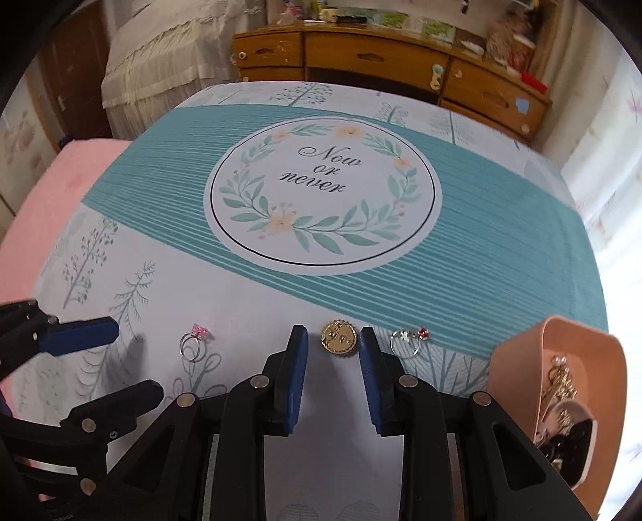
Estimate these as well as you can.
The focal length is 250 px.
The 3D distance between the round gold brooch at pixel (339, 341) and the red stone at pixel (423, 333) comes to two inches.
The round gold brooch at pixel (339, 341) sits five inches from the camera.
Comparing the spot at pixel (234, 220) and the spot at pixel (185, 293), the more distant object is the spot at pixel (234, 220).
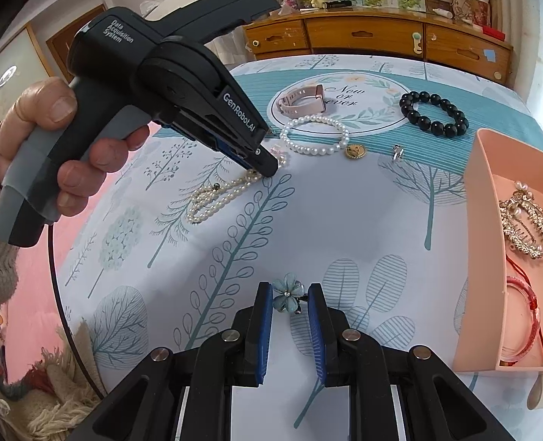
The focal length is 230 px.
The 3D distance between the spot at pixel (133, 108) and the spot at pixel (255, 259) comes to five inches.
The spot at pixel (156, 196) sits ten inches from the camera.
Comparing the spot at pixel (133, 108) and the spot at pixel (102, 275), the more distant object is the spot at pixel (102, 275).
